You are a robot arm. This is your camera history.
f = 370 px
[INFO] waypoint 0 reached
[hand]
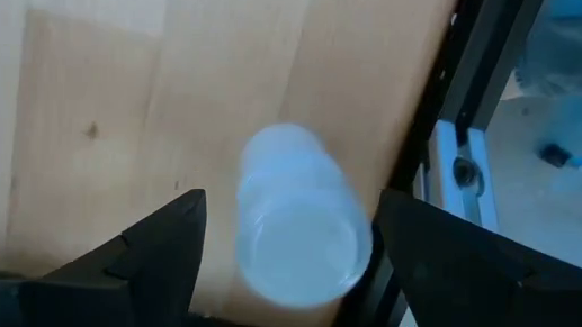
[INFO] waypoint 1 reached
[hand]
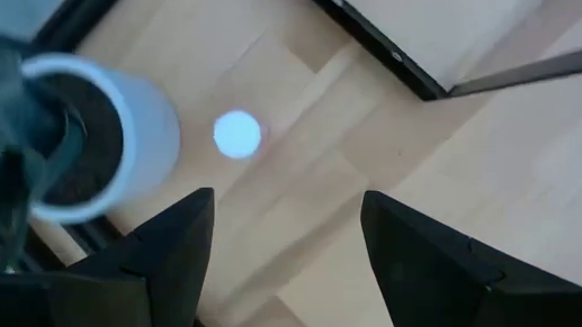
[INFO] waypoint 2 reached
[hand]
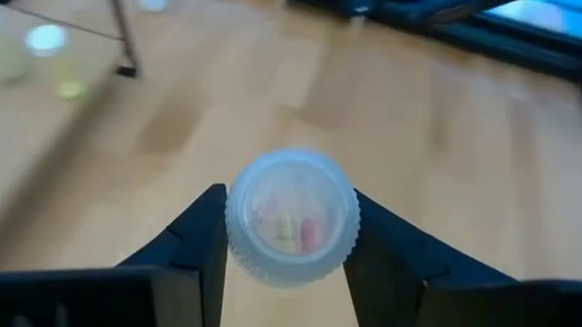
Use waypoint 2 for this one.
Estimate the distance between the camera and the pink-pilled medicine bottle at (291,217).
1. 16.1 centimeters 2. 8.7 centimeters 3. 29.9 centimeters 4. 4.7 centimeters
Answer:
2
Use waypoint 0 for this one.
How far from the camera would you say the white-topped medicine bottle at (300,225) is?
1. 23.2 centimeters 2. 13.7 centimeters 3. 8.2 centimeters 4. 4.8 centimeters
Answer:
3
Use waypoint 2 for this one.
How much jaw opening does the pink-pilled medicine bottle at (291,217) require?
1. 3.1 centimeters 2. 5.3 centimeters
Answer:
1
